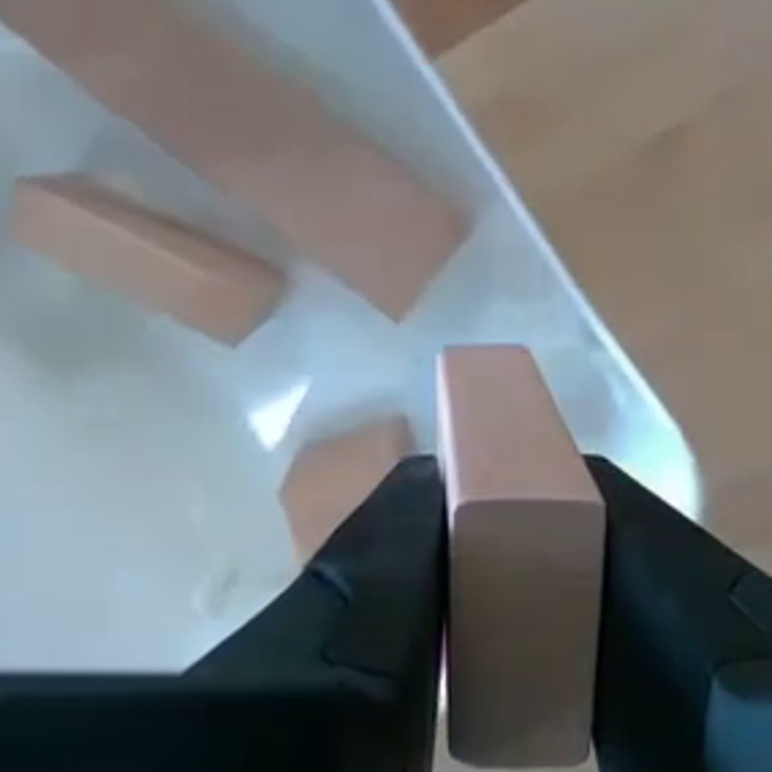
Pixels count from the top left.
[request] How far away from the viewer does the plain wood bar @ (509, 536) sit?
(A) 0.08 m
(B) 0.05 m
[reply] (A)
